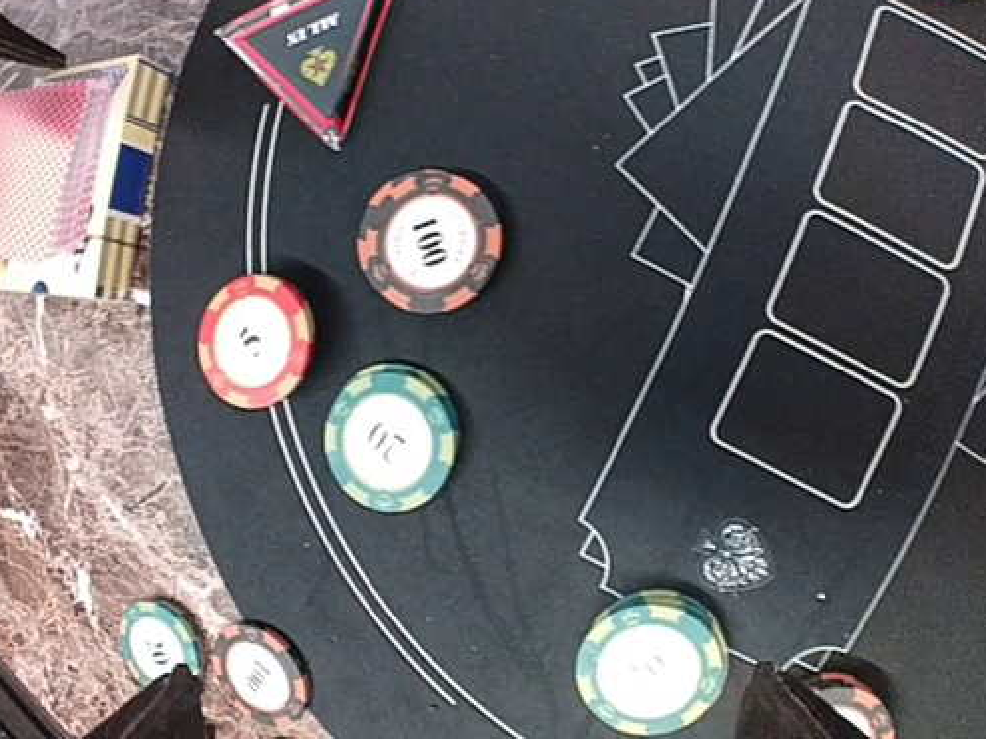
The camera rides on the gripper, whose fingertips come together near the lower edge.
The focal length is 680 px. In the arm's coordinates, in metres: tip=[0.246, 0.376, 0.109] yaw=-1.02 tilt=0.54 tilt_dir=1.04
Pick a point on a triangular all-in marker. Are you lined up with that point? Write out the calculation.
Triangular all-in marker: at (311, 42)
Going straight down, the gripper lands at: (565, 567)
Gap right in the picture ≈ -0.077 m
Gap up in the picture ≈ 0.163 m
Picture right, in the arm's axes = (cos(yaw), sin(yaw)) = (cos(-1.02), sin(-1.02)) = (0.523, -0.852)
Picture up, in the arm's axes = (-sin(yaw), cos(yaw)) = (0.852, 0.523)
Move = gap right × picture right + gap up × picture up = -0.077 × (0.523, -0.852) + 0.163 × (0.852, 0.523) = (0.099, 0.151) m
Target = tip + move = (0.246, 0.376) + (0.099, 0.151) = (0.345, 0.527) m
Distance to move = √(0.099² + 0.151²) = 0.181 m
Lined up (within 0.02 m)? 0.181 ≥ 0.02, so no
